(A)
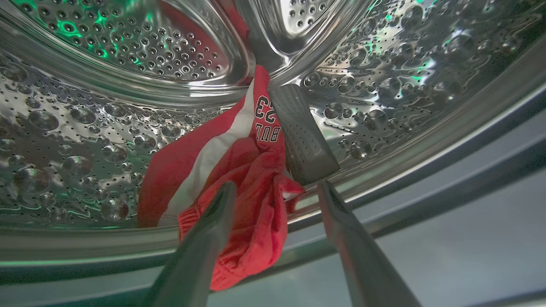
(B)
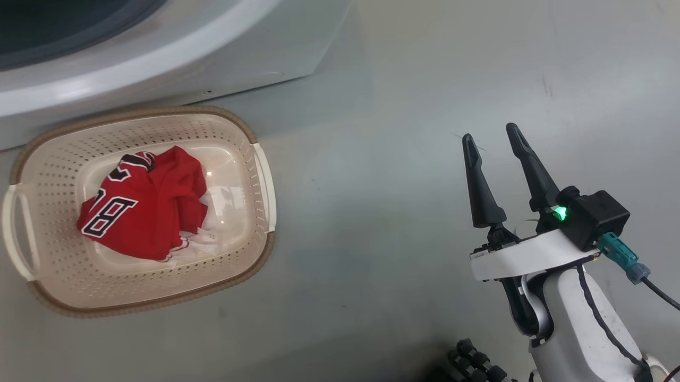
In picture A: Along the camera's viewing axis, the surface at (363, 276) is 6.0 cm out.
